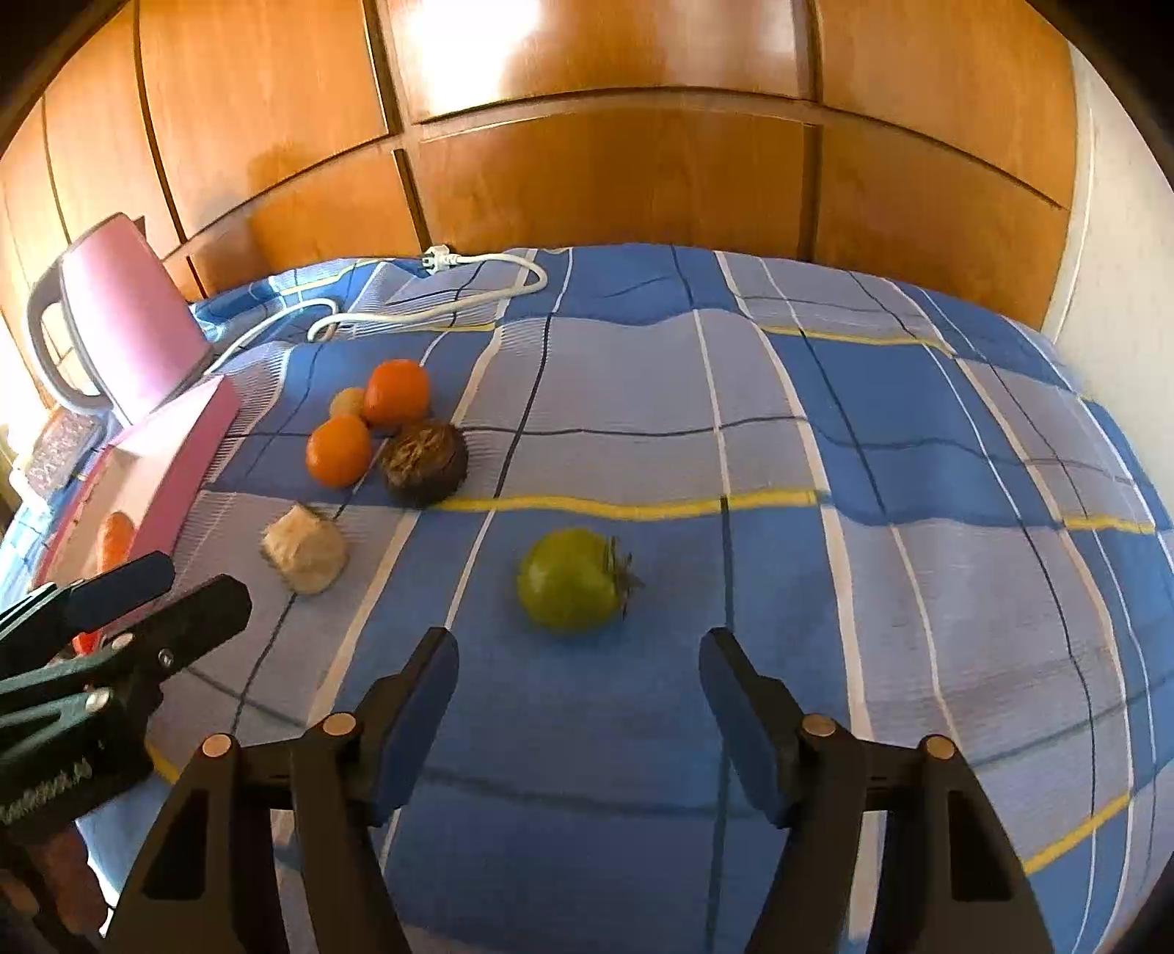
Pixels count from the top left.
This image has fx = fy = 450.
distance from camera to the yellowish fruit at (348,402) in cm? 21.9 centimeters
Quick check: width of the green fruit at (572,577) in cm? 3.2 centimeters
What's the distance to the green fruit at (572,577) from the camera position in cm? 12.6 centimeters
